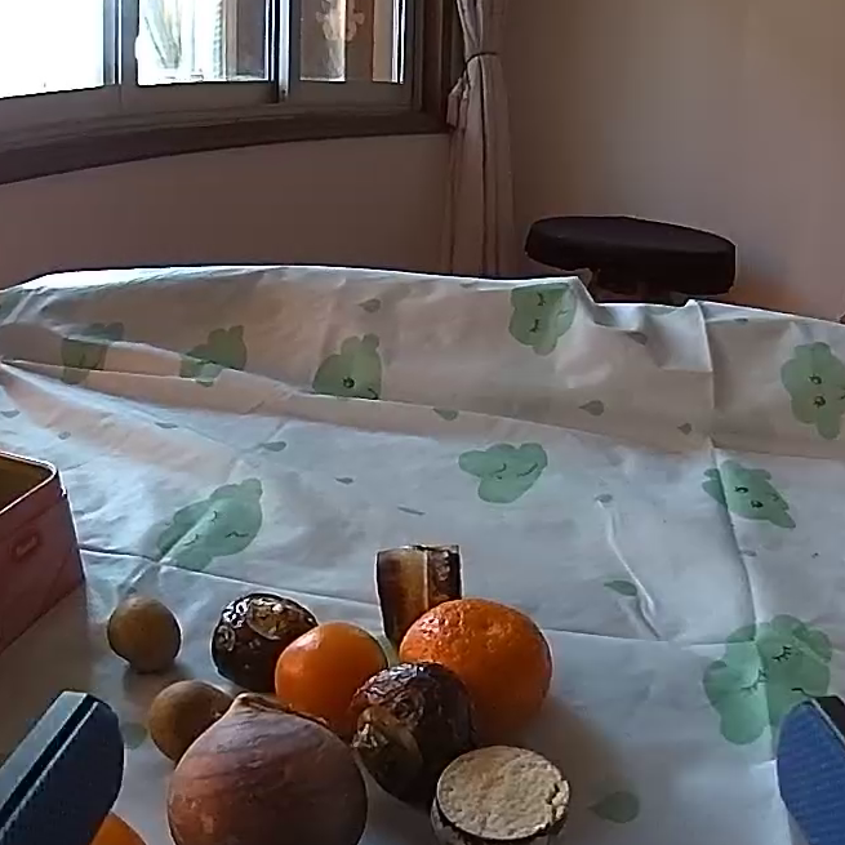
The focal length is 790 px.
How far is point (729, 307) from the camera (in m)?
0.49
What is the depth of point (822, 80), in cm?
200.2
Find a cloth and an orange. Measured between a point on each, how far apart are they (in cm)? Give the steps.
Cloth: at (721, 547), depth ≈ 33.0 cm
Orange: at (492, 645), depth ≈ 22.7 cm
Gap in the image plane ≈ 10.8 cm
Depth gap = 33.0 - 22.7 = 10.3 cm
Straight-line distance = sqrt(gap in the image plane^2 + depth gap^2) = sqrt(10.8^2 + 10.3^2) = 14.9 cm
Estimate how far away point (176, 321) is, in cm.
51.4
